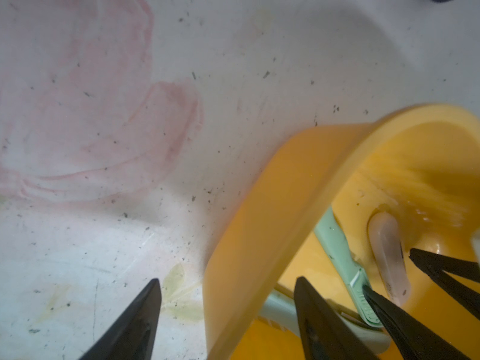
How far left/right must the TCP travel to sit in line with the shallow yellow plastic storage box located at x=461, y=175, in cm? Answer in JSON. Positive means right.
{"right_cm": 12.0}
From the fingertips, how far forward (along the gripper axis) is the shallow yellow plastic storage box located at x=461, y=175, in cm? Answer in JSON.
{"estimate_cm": 3.1}
